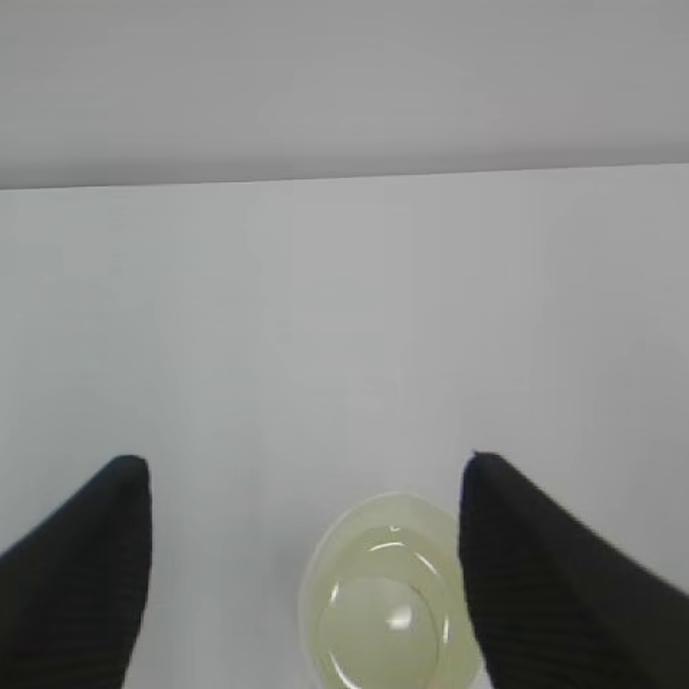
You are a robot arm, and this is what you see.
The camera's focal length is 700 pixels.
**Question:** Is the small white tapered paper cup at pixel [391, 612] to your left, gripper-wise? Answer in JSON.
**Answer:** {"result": false}

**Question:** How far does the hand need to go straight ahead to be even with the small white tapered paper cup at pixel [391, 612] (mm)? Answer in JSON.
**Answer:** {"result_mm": 144}

